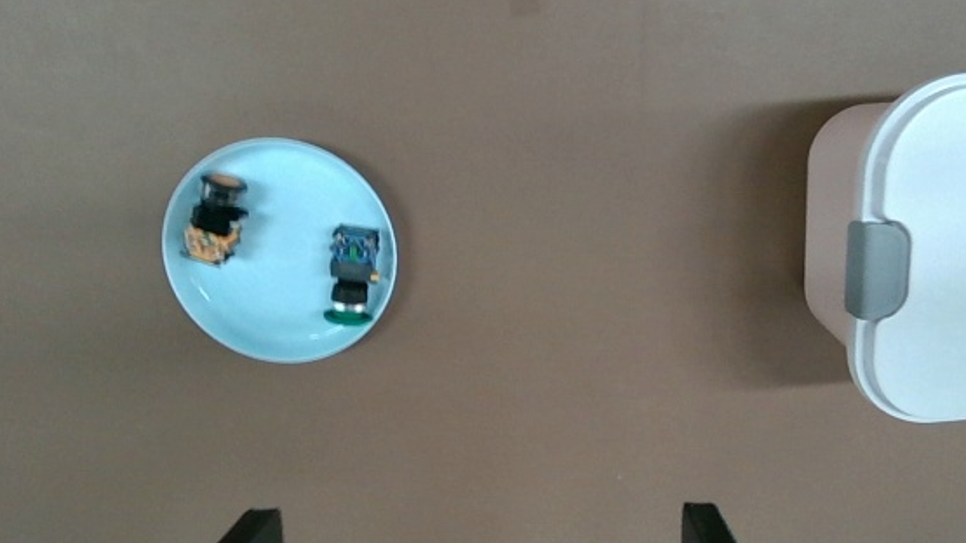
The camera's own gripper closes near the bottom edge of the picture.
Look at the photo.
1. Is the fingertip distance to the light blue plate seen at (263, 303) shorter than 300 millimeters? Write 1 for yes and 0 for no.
0
